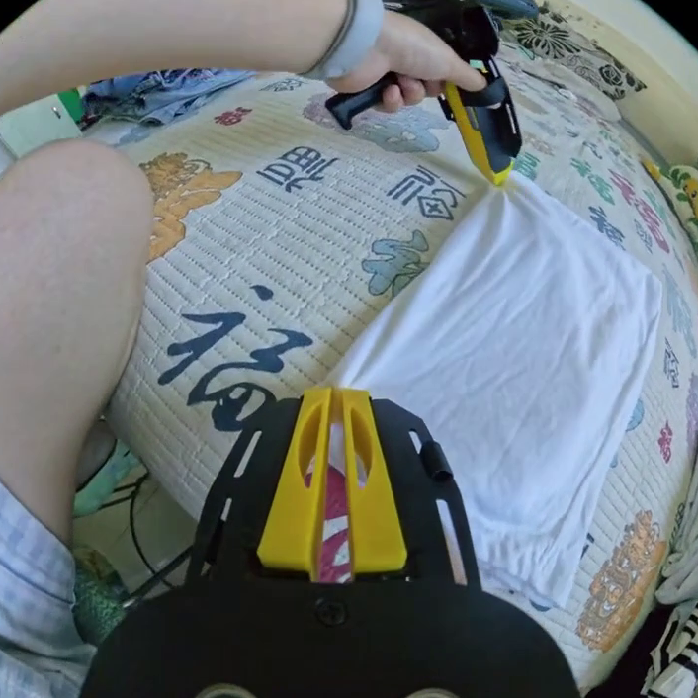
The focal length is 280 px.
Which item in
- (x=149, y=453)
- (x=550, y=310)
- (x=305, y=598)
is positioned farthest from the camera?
(x=550, y=310)

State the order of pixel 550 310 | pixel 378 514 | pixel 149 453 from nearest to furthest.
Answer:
pixel 378 514
pixel 149 453
pixel 550 310

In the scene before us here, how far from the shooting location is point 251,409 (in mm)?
163

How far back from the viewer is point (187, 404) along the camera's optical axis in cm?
16.1

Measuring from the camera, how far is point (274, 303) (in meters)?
0.19

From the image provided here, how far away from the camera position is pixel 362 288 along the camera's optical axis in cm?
19.7

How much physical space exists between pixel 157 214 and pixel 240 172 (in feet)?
0.29

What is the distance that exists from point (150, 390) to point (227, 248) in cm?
12.2

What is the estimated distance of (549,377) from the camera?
0.572 ft

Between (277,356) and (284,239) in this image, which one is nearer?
(277,356)

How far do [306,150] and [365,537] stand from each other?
319mm

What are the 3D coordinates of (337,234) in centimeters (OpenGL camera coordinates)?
(-0.8, 9.1, -21.3)

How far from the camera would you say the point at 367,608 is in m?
0.04

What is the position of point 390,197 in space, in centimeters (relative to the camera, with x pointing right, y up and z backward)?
(3.7, 13.6, -23.0)

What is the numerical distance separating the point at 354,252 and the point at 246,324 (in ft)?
0.32

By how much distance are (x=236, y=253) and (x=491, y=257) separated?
208 millimetres

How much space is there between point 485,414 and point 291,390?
0.12m

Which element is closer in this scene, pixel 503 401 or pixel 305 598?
pixel 305 598

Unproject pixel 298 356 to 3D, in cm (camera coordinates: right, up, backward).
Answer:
(-3.3, -0.4, -17.7)

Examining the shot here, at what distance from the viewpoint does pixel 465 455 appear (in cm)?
15.4

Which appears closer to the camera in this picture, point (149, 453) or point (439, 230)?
point (149, 453)

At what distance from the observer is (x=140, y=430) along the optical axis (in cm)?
15.9

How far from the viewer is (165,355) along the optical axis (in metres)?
0.17
